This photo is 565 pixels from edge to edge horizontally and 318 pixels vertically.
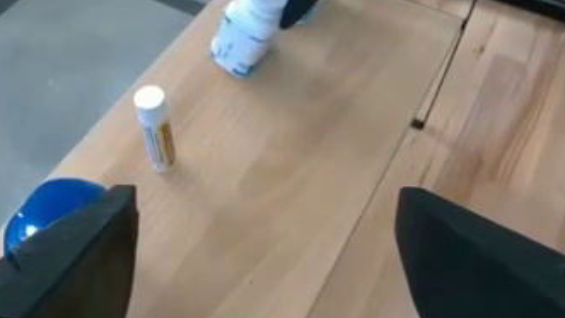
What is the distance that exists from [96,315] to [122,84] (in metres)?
1.68

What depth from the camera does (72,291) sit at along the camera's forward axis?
70mm

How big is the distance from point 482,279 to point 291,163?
0.976 ft

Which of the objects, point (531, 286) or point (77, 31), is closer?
point (531, 286)

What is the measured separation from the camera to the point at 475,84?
626 millimetres

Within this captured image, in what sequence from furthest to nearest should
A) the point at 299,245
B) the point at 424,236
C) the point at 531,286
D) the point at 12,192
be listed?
the point at 12,192 → the point at 299,245 → the point at 424,236 → the point at 531,286

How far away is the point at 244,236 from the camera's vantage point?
1.145 ft

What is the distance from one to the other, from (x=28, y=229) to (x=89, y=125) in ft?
4.63

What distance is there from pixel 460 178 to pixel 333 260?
0.856ft

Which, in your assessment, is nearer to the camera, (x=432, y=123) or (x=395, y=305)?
(x=395, y=305)

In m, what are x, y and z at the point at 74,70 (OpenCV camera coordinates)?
(-0.664, -0.279, 1.693)

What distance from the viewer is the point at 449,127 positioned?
59.3 centimetres

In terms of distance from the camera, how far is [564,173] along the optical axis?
56.5 centimetres

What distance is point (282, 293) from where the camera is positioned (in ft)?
1.09

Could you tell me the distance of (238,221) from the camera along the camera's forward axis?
13.95 inches

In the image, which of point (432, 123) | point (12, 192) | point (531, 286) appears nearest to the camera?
point (531, 286)

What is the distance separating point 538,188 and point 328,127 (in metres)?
0.27

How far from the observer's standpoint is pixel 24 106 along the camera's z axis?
1.61 metres

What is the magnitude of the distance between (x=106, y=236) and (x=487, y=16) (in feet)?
2.27

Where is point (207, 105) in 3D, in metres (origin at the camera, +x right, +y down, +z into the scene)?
(-0.056, -0.040, 0.407)

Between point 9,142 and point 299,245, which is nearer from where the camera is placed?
point 299,245

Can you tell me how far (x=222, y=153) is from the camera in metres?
0.38

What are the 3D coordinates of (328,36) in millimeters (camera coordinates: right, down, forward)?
(37, -99, 449)
